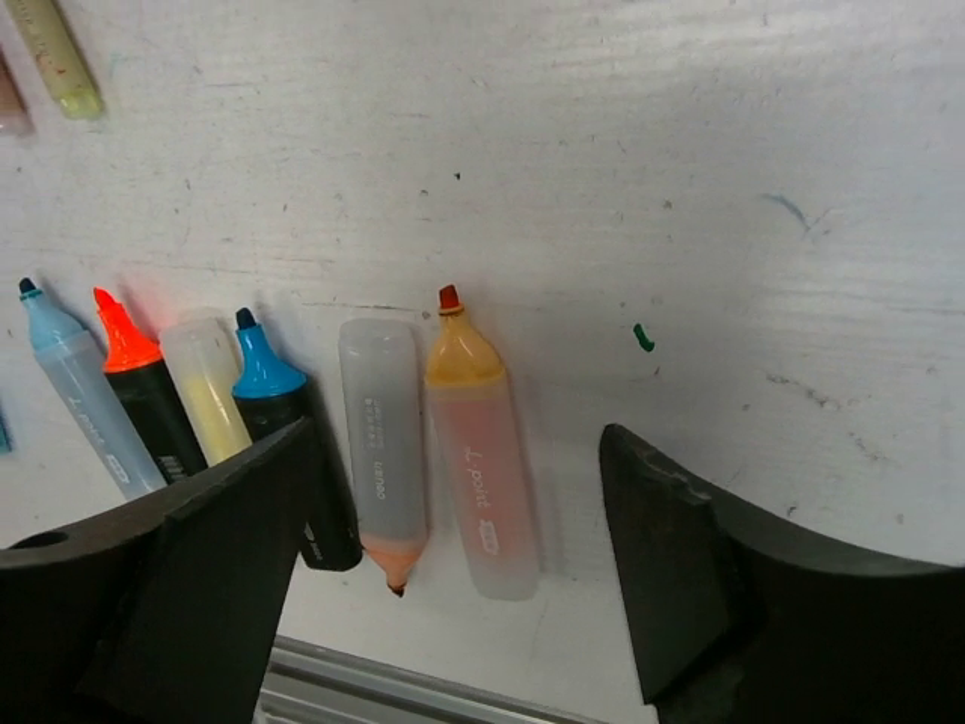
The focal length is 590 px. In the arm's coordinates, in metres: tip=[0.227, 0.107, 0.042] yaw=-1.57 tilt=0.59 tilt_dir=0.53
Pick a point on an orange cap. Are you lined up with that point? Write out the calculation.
Orange cap: pixel (131, 350)
Spot straight below the gripper: (482, 405)
Gap right in the image ≈ -0.126 m
Gap up in the image ≈ 0.002 m
Image right, in the arm's axes = (cos(yaw), sin(yaw)) = (cos(-1.57), sin(-1.57)) = (0.001, -1.000)
Image up, in the arm's axes = (-sin(yaw), cos(yaw)) = (1.000, 0.001)
Move = gap right × image right + gap up × image up = -0.126 × (0.001, -1.000) + 0.002 × (1.000, 0.001) = (0.002, 0.126) m
New position = tip + move = (0.227, 0.107) + (0.002, 0.126) = (0.229, 0.233) m
Length of the move = √(0.002² + 0.126²) = 0.126 m
Lined up (within 0.02 m)? 0.126 ≥ 0.02, so no
